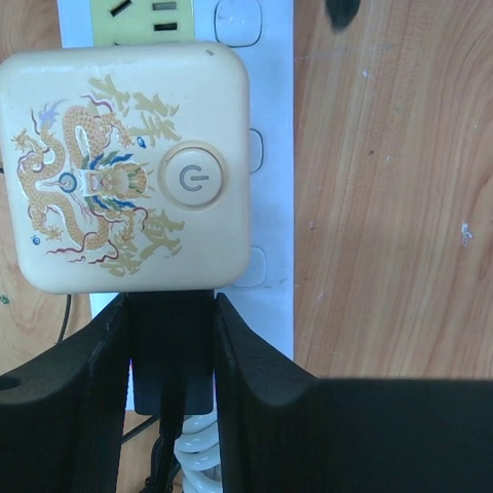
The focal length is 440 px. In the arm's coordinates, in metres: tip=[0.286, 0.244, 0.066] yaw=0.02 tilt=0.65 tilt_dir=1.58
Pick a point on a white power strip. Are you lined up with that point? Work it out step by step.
White power strip: at (251, 23)
Where the gripper would land, going straight down: (173, 302)
Error right in the picture ≈ 0.025 m
Error up in the picture ≈ 0.091 m
Picture right, in the arm's axes = (cos(yaw), sin(yaw)) = (cos(0.02), sin(0.02)) = (1.000, 0.020)
Picture up, in the arm's axes = (-sin(yaw), cos(yaw)) = (-0.020, 1.000)
Move = error right · picture right + error up · picture up = 0.025 · (1.000, 0.020) + 0.091 · (-0.020, 1.000) = (0.023, 0.091) m
Goal = tip + move = (0.286, 0.244) + (0.023, 0.091) = (0.309, 0.335) m
Distance to move = √(0.023² + 0.091²) = 0.094 m
Lined up (within 0.02 m)? 0.094 ≥ 0.02, so no
